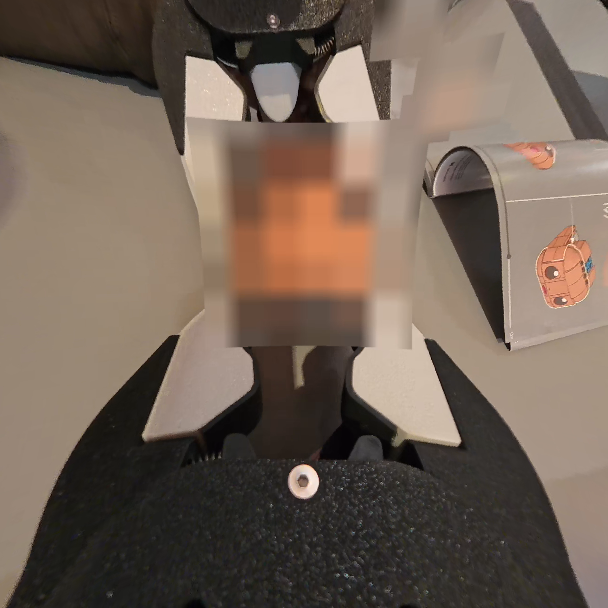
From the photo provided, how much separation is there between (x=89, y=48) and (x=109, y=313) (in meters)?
0.218

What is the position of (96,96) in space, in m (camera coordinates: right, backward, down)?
(-0.174, -0.214, -0.175)

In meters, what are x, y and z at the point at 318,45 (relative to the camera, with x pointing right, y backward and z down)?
(0.007, -0.124, -0.125)

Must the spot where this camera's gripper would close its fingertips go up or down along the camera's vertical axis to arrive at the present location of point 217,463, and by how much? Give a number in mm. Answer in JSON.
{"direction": "down", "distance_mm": 41}

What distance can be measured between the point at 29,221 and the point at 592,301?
0.394 metres

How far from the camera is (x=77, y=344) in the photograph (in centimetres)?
14.2

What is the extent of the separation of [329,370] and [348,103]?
142 mm

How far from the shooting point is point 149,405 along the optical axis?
0.221 feet

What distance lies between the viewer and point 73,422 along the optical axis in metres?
0.129

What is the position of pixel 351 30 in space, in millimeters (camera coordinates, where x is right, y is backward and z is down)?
(22, -119, -127)

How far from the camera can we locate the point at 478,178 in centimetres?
21.8

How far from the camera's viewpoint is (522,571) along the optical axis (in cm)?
4.1

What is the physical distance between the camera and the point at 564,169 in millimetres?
175

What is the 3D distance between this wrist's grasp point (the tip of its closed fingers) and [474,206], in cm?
18.5

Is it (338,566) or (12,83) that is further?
(12,83)

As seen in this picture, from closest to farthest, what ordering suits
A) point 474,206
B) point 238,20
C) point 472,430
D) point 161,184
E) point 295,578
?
point 295,578 → point 472,430 → point 238,20 → point 161,184 → point 474,206

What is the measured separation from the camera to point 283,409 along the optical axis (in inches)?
5.65

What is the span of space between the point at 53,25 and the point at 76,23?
0.061 ft

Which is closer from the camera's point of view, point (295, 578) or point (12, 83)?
point (295, 578)

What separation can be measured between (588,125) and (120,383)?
0.518 m

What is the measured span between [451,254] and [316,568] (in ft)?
0.694

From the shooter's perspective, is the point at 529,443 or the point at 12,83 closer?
the point at 529,443

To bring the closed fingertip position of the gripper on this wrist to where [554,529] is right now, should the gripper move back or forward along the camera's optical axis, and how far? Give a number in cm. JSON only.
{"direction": "back", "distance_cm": 9.7}

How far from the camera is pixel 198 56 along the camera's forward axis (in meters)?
0.115

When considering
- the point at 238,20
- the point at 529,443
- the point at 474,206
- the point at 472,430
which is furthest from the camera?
the point at 474,206

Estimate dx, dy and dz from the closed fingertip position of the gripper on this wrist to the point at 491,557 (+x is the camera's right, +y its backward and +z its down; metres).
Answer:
(0.031, 0.103, 0.050)

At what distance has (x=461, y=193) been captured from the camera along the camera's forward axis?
226mm
